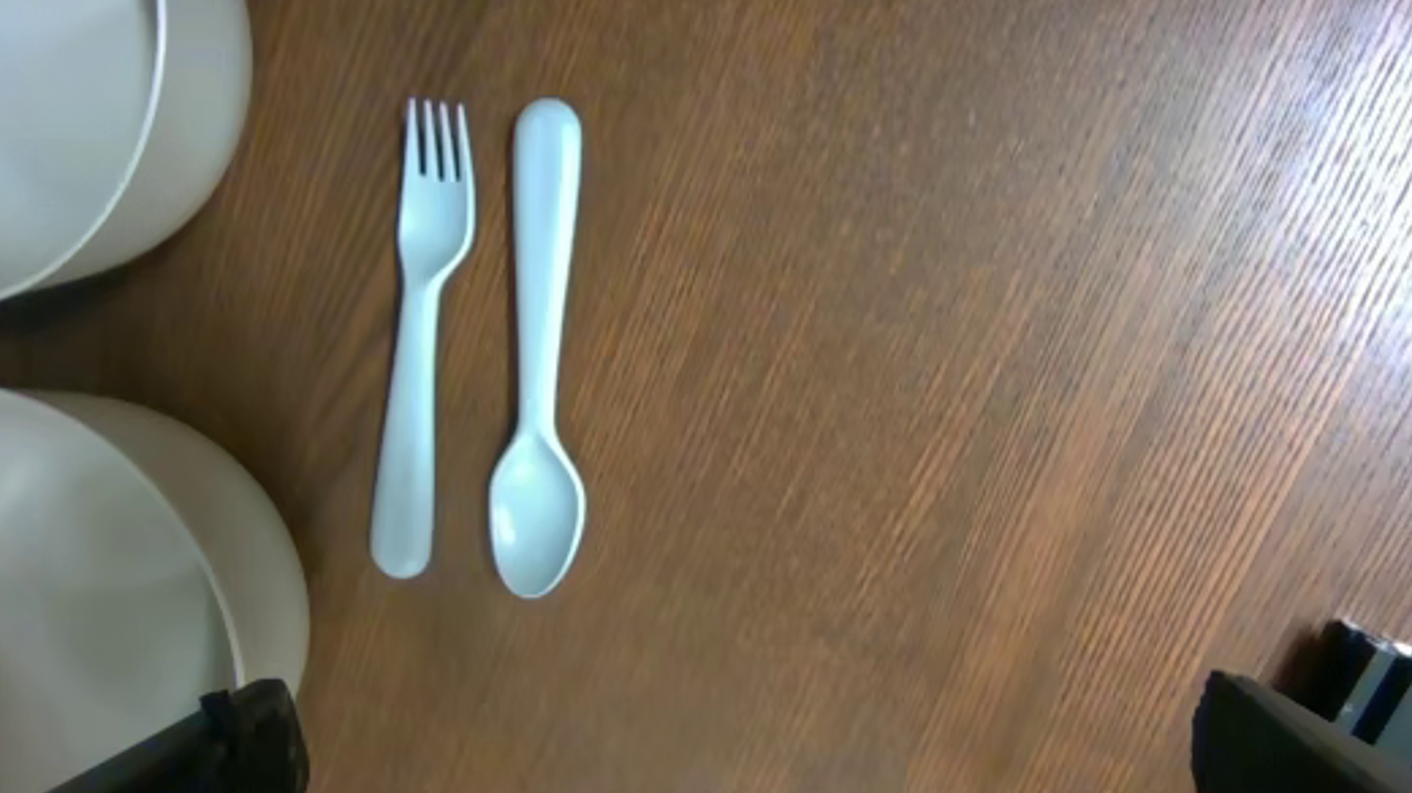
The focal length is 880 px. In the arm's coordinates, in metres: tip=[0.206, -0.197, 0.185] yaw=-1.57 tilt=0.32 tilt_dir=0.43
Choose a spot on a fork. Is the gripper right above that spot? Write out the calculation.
Fork: at (435, 229)
Spot straight below the gripper: (809, 430)
Gap right in the picture ≈ -0.124 m
Gap up in the picture ≈ 0.064 m
Picture right, in the arm's axes = (cos(yaw), sin(yaw)) = (cos(-1.57), sin(-1.57)) = (0.001, -1.000)
Picture up, in the arm's axes = (-sin(yaw), cos(yaw)) = (1.000, 0.001)
Move = gap right × picture right + gap up × picture up = -0.124 × (0.001, -1.000) + 0.064 × (1.000, 0.001) = (0.064, 0.124) m
Target = tip + move = (0.206, -0.197) + (0.064, 0.124) = (0.270, -0.073) m
Length of the move = √(0.064² + 0.124²) = 0.140 m
Lined up (within 0.02 m)? 0.140 ≥ 0.02, so no
